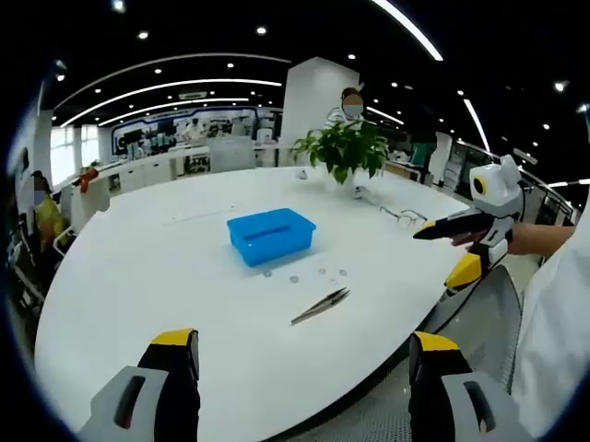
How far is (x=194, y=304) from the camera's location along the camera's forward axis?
268mm

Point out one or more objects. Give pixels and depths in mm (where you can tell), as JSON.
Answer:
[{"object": "washers", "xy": [293, 277], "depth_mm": 355}, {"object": "metal tweezers", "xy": [322, 307], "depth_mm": 302}, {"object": "container", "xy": [272, 235]}]

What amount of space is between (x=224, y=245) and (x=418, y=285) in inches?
17.32

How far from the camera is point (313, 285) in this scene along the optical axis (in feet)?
1.124

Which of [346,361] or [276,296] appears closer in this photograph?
[346,361]

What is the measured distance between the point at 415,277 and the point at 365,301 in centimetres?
15.5

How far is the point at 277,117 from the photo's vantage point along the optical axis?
4350 millimetres

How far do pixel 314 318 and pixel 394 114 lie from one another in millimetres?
5511

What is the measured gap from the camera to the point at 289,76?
2.828m

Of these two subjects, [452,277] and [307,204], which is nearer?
[452,277]

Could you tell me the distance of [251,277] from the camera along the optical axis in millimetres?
342

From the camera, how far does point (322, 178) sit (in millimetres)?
1057

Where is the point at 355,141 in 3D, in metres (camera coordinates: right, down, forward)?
(0.189, -0.374, 0.664)

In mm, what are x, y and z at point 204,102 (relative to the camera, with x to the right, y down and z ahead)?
(-2667, -3555, 3630)

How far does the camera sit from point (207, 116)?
12.688 feet

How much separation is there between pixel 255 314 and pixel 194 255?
0.208m

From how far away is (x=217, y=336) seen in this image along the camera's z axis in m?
0.229

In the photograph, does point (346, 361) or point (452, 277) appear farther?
point (346, 361)
